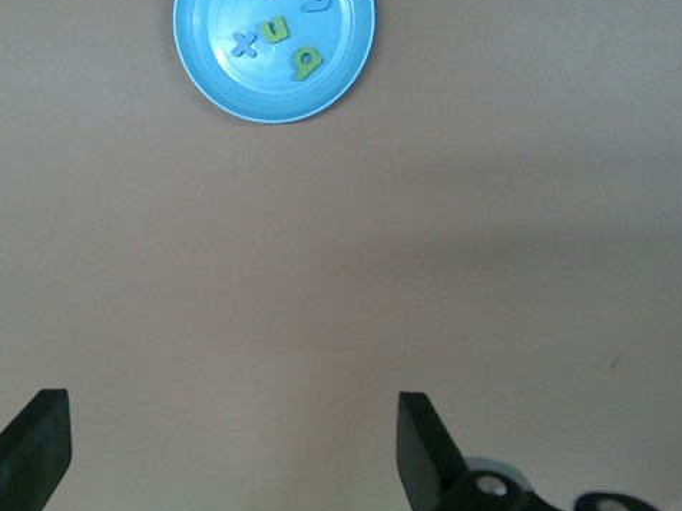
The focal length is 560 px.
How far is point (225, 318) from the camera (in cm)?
63.2
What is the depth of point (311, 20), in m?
0.563
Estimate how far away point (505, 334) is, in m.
0.616
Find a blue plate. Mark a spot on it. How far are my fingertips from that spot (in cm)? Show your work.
Where the fingertips would meet: pixel (233, 423), depth ≈ 16.4 cm
Blue plate: pixel (221, 79), depth ≈ 57.3 cm
Ahead = object depth - fingertip depth = 57.3 - 16.4 = 40.9 cm
Right of the fingertips ≈ -3.8 cm
Down from the fingertips ≈ -20.1 cm
Straight-line distance = sqrt(ahead^2 + right^2 + down^2) = sqrt(40.9^2 + (-3.8)^2 + (-20.1)^2) = 45.7 cm
